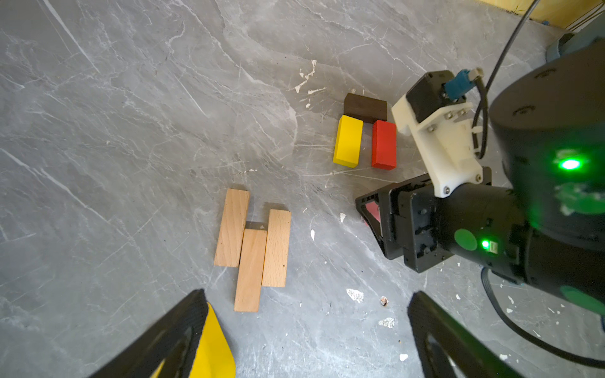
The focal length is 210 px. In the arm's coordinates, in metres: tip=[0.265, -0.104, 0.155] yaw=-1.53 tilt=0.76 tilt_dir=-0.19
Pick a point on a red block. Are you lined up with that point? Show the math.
Red block: pixel (385, 129)
Going straight down, the gripper lands at: (277, 269)
Offset right in the picture ≈ 0.142 m
Offset up in the picture ≈ 0.167 m
Picture right, in the arm's axes = (cos(yaw), sin(yaw)) = (cos(-1.53), sin(-1.53)) = (0.041, -0.999)
Picture up, in the arm's axes = (-sin(yaw), cos(yaw)) = (0.999, 0.041)
Move = offset right · picture right + offset up · picture up = 0.142 · (0.041, -0.999) + 0.167 · (0.999, 0.041) = (0.173, -0.135) m
Goal = tip + move = (0.265, -0.104) + (0.173, -0.135) = (0.438, -0.239) m
Length of the move = √(0.173² + (-0.135)²) = 0.219 m
Lined up (within 0.02 m)? 0.219 ≥ 0.02, so no
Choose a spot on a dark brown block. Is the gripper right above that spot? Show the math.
Dark brown block: pixel (364, 108)
Going straight down, the gripper lands at: (277, 269)
Offset right in the picture ≈ 0.113 m
Offset up in the picture ≈ 0.195 m
Picture right, in the arm's axes = (cos(yaw), sin(yaw)) = (cos(-1.53), sin(-1.53)) = (0.041, -0.999)
Picture up, in the arm's axes = (-sin(yaw), cos(yaw)) = (0.999, 0.041)
Move = offset right · picture right + offset up · picture up = 0.113 · (0.041, -0.999) + 0.195 · (0.999, 0.041) = (0.199, -0.105) m
Goal = tip + move = (0.265, -0.104) + (0.199, -0.105) = (0.464, -0.209) m
Length of the move = √(0.199² + (-0.105)²) = 0.225 m
Lined up (within 0.02 m)? 0.225 ≥ 0.02, so no
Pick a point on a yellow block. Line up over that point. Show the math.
Yellow block: pixel (347, 147)
Going straight down, the gripper lands at: (277, 269)
Offset right in the picture ≈ 0.086 m
Offset up in the picture ≈ 0.137 m
Picture right, in the arm's axes = (cos(yaw), sin(yaw)) = (cos(-1.53), sin(-1.53)) = (0.041, -0.999)
Picture up, in the arm's axes = (-sin(yaw), cos(yaw)) = (0.999, 0.041)
Move = offset right · picture right + offset up · picture up = 0.086 · (0.041, -0.999) + 0.137 · (0.999, 0.041) = (0.140, -0.080) m
Goal = tip + move = (0.265, -0.104) + (0.140, -0.080) = (0.405, -0.184) m
Length of the move = √(0.140² + (-0.080)²) = 0.161 m
Lined up before moving (within 0.02 m)? 0.161 ≥ 0.02, so no
